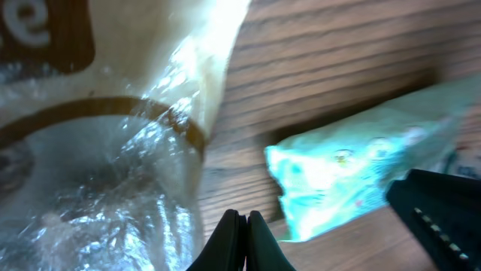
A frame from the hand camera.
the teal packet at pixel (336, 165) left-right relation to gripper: Right.
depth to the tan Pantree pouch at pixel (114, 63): 6.1cm.
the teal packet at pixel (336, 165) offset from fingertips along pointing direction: 1.9cm.
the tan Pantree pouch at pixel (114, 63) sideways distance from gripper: 3.1cm left.
